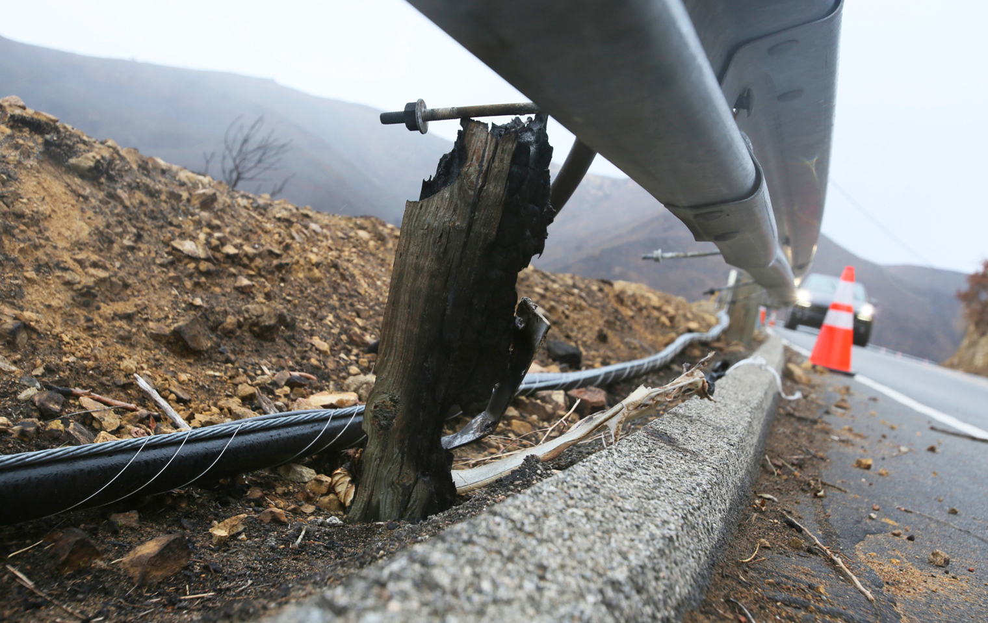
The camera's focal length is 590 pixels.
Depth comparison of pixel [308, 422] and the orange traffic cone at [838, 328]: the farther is the orange traffic cone at [838, 328].
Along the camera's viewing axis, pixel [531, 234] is 4 feet out.
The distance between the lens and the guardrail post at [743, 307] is 14 feet.
